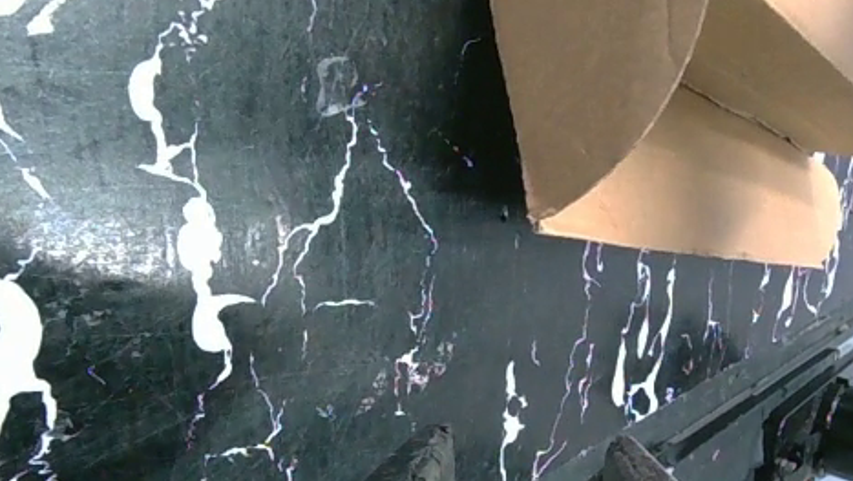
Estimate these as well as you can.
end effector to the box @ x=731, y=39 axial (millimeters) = 101
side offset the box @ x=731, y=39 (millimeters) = right: 50
